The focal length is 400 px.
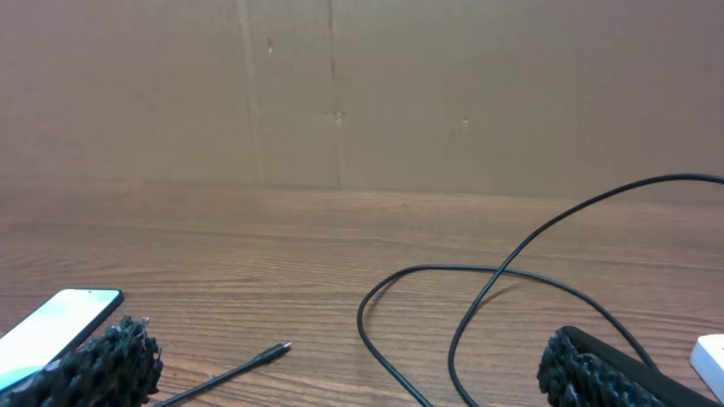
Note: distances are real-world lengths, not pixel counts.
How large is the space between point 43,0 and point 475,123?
0.709 metres

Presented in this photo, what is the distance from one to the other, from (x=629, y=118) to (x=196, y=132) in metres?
0.648

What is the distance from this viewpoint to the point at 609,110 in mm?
520

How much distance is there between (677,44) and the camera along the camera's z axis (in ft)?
1.561

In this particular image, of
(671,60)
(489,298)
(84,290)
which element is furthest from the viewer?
(671,60)

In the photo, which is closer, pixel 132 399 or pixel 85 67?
pixel 132 399

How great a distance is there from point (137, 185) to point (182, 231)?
9.92 inches

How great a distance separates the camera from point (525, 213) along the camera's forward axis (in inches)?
21.45

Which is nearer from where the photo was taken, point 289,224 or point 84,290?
point 84,290

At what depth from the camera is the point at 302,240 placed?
516 mm

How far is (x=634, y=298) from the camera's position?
0.380 metres

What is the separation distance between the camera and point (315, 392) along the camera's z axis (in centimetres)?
30.7

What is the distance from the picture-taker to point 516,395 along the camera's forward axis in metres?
0.295

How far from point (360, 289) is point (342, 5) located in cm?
38.0

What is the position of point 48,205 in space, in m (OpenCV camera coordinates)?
(-0.538, 0.004, 0.675)

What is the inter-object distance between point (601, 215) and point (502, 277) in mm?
207

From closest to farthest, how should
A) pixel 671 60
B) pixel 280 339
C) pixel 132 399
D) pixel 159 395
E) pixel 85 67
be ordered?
pixel 132 399 → pixel 159 395 → pixel 280 339 → pixel 671 60 → pixel 85 67

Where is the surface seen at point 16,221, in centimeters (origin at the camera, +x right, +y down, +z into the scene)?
(-55.1, 3.0, 62.7)

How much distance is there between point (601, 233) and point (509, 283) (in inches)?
6.58

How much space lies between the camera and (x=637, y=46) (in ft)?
1.592

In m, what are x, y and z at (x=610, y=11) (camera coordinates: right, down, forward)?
(0.300, -0.232, 0.477)

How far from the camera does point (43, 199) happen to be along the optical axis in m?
0.706

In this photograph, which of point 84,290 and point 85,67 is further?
point 85,67
